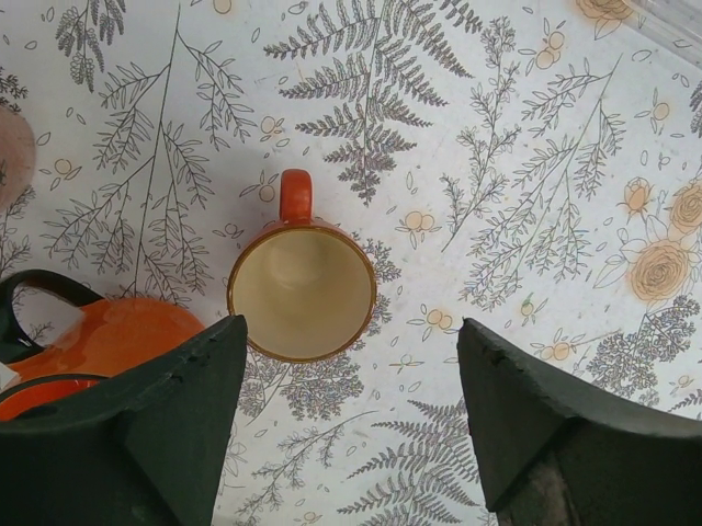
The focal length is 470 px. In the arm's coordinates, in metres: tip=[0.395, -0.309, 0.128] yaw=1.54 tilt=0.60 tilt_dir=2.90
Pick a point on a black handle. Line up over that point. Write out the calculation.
Black handle: pixel (3, 339)
Spot straight below the gripper: (325, 254)
Offset right in the picture ≈ -0.123 m
Offset up in the picture ≈ -0.015 m
Picture right, in the arm's axes = (cos(yaw), sin(yaw)) = (cos(1.54), sin(1.54)) = (0.031, 1.000)
Picture up, in the arm's axes = (-sin(yaw), cos(yaw)) = (-1.000, 0.031)
Move = offset right × picture right + offset up × picture up = -0.123 × (0.031, 1.000) + (-0.015) × (-1.000, 0.031) = (0.011, -0.123) m
Goal = tip + move = (0.395, -0.309) + (0.011, -0.123) = (0.406, -0.432) m
Distance to move = √(0.011² + (-0.123)²) = 0.123 m
Lined up already (within 0.02 m)? 0.123 ≥ 0.02, so no
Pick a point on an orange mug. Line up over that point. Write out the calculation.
Orange mug: pixel (129, 329)
Spot straight below the gripper: (325, 254)
Offset right in the picture ≈ -0.088 m
Offset up in the picture ≈ -0.026 m
Picture right, in the arm's axes = (cos(yaw), sin(yaw)) = (cos(1.54), sin(1.54)) = (0.031, 1.000)
Picture up, in the arm's axes = (-sin(yaw), cos(yaw)) = (-1.000, 0.031)
Move = offset right × picture right + offset up × picture up = -0.088 × (0.031, 1.000) + (-0.026) × (-1.000, 0.031) = (0.023, -0.089) m
Goal = tip + move = (0.395, -0.309) + (0.023, -0.089) = (0.418, -0.398) m
Distance to move = √(0.023² + (-0.089)²) = 0.092 m
Lined up already (within 0.02 m)? 0.092 ≥ 0.02, so no
